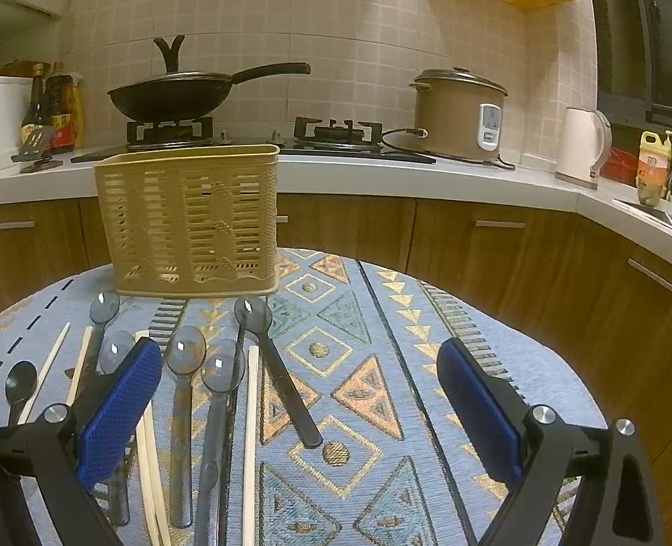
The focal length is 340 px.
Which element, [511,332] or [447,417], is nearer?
[447,417]

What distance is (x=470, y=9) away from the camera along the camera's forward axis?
91.3 cm

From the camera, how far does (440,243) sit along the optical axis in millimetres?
628

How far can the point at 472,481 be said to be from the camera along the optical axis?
0.17 meters

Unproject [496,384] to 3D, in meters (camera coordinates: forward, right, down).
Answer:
(0.083, 0.045, 0.031)

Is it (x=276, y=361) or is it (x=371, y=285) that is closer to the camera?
(x=276, y=361)

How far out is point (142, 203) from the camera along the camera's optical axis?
0.27m

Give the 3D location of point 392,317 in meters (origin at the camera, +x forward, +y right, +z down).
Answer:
(0.323, 0.054, 0.043)

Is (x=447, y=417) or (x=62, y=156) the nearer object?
(x=447, y=417)

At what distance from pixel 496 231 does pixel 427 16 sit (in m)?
0.85

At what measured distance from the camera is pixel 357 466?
0.18 metres

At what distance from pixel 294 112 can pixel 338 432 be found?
1.00m

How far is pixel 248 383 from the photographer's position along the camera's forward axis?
0.23 meters

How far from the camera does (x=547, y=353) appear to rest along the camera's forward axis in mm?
280

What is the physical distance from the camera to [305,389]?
235mm

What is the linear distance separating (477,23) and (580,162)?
2.136ft

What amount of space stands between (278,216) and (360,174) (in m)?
0.15

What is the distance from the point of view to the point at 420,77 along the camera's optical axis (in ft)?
2.60

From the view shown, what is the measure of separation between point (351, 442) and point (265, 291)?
0.629ft

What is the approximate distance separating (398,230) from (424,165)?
135 millimetres

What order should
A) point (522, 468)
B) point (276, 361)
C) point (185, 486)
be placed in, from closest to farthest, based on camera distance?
point (522, 468) → point (185, 486) → point (276, 361)

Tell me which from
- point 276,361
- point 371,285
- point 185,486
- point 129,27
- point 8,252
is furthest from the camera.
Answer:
point 129,27

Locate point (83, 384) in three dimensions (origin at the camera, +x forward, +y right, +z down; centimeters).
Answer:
(19.6, -18.9, 9.0)
